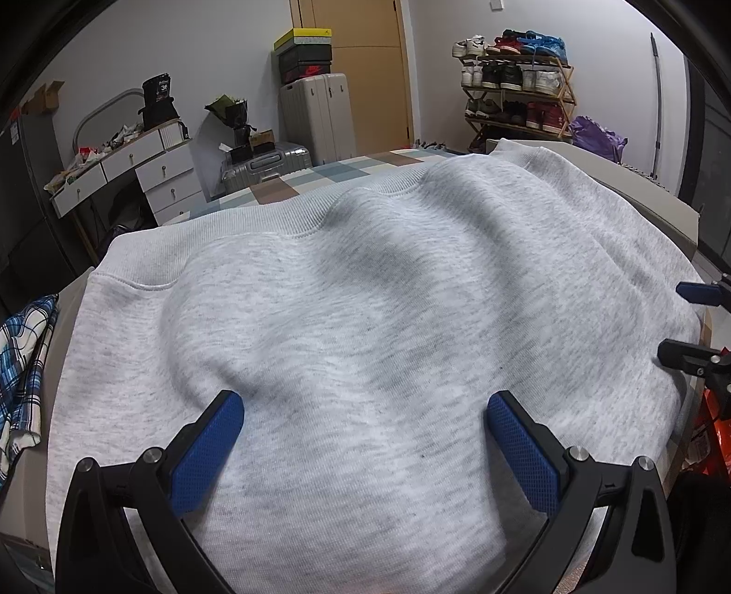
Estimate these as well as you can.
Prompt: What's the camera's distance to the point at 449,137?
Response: ~1987 mm

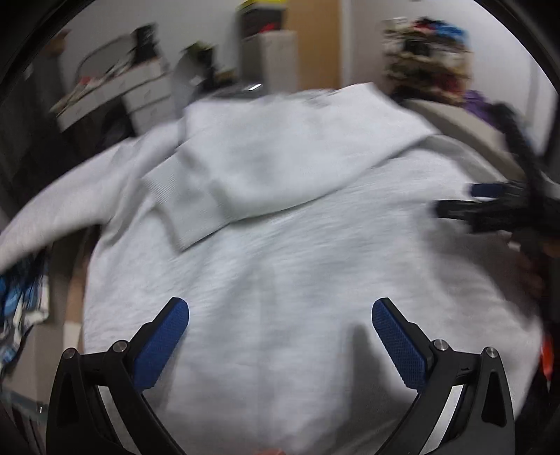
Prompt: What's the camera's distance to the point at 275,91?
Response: ~1403 mm

